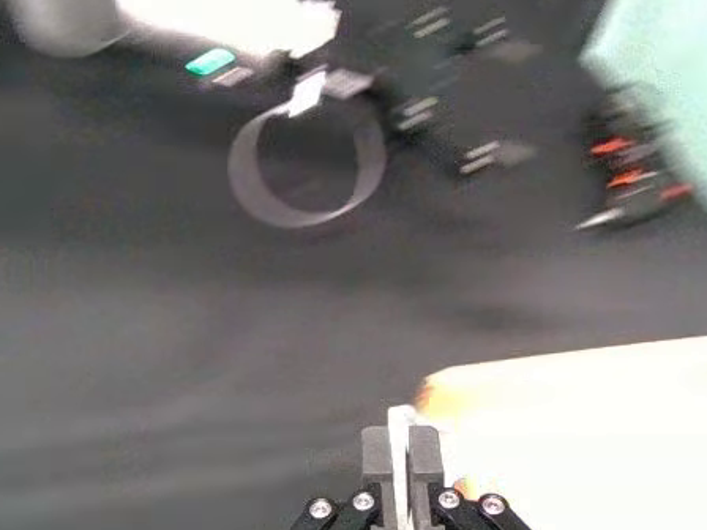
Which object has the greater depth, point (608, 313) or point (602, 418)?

Point (608, 313)

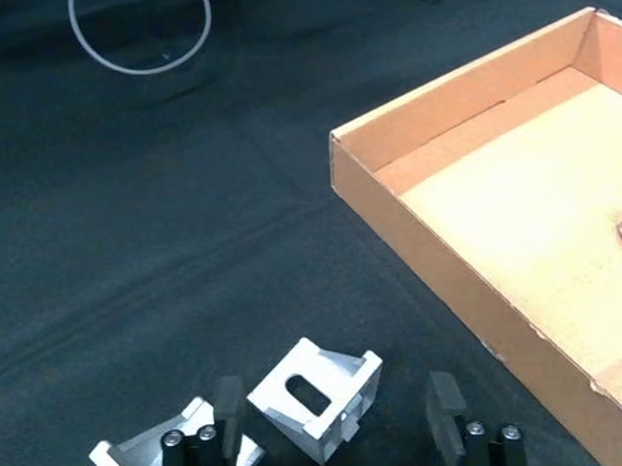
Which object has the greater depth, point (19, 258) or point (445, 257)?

Point (19, 258)

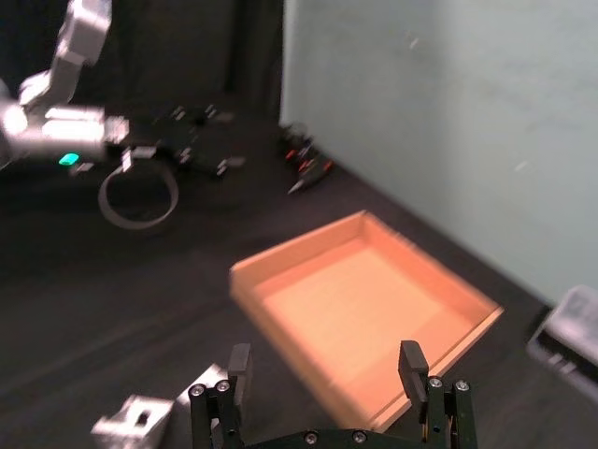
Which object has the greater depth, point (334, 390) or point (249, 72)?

Point (249, 72)

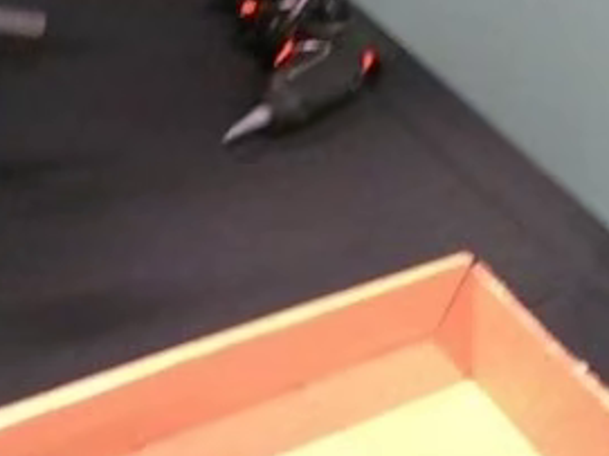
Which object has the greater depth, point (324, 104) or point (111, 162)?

Point (324, 104)

